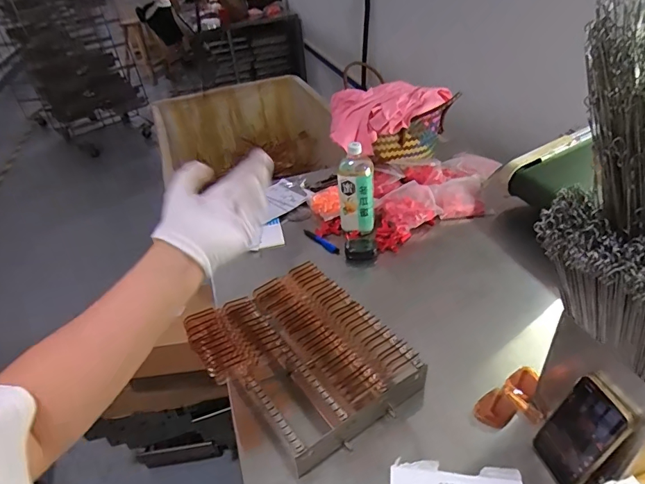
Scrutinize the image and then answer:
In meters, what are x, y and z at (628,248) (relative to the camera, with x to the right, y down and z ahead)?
(0.321, 0.007, 0.455)

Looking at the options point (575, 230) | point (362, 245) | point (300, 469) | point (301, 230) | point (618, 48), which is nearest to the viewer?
point (618, 48)

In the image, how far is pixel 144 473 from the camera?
4.731 ft

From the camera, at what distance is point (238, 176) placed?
515 mm

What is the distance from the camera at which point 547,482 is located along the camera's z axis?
23.32 inches

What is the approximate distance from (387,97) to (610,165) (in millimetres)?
738

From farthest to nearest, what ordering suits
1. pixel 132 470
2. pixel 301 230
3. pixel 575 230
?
pixel 132 470 → pixel 301 230 → pixel 575 230

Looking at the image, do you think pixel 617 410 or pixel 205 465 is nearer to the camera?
pixel 617 410

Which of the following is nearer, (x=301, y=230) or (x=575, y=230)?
(x=575, y=230)

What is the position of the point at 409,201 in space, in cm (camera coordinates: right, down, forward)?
(22.2, -10.3, 110.8)

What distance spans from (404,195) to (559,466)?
2.299 ft

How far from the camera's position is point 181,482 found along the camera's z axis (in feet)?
4.652

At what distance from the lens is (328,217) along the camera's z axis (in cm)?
110.3

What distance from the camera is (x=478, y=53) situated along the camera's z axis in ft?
5.226

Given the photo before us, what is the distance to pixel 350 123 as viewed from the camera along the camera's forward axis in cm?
114.9

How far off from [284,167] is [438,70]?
828 mm

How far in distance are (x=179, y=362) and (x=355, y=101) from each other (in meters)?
0.805

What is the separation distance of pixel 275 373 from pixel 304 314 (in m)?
0.109

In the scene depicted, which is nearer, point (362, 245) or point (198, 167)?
point (198, 167)

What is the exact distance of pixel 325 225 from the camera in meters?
1.089

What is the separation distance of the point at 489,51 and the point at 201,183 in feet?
4.863

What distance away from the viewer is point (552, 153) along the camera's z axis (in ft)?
3.459

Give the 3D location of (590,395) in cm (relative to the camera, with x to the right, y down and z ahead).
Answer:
(33.4, 19.1, 54.0)
